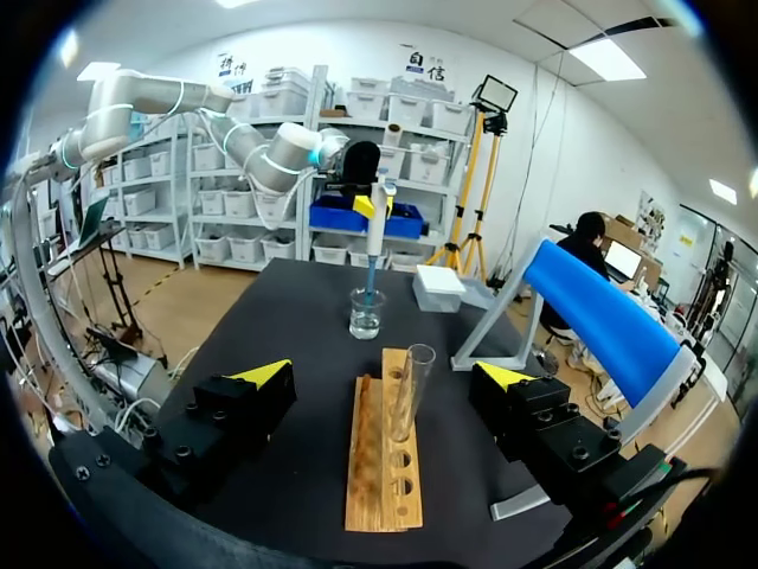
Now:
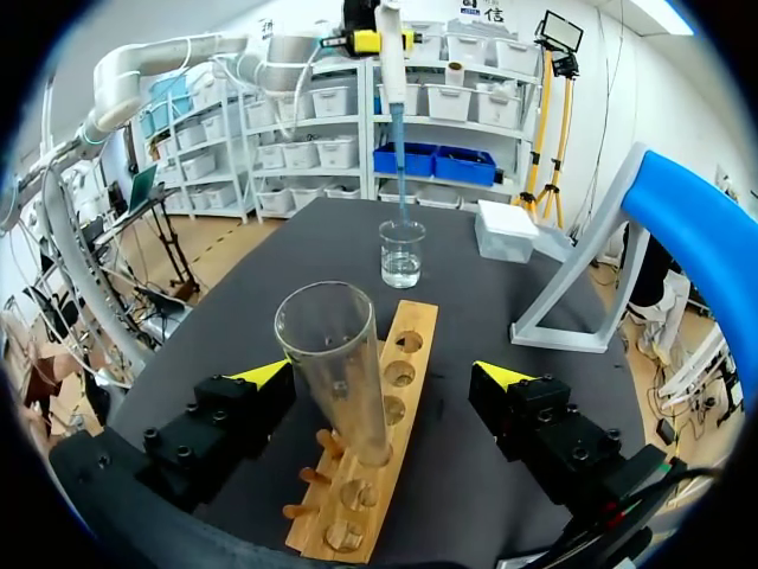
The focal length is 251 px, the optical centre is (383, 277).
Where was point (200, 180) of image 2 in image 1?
[140, 217]
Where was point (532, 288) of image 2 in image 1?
[463, 330]
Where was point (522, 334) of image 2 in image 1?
[460, 364]
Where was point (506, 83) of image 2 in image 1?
[438, 144]
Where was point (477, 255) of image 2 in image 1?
[418, 309]
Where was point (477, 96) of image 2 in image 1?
[411, 156]
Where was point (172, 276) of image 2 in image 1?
[113, 318]
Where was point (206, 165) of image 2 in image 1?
[147, 202]
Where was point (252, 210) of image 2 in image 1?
[189, 255]
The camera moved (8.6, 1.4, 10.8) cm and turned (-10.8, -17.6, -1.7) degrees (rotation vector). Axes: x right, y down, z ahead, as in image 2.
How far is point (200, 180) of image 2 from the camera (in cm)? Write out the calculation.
Same point in image 1: (140, 217)
Lens distortion: too large to triangulate
Depth by eye: about 221.6 cm
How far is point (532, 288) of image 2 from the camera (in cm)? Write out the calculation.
Same point in image 1: (463, 330)
Lens distortion: too large to triangulate
Depth by eye: about 36.1 cm
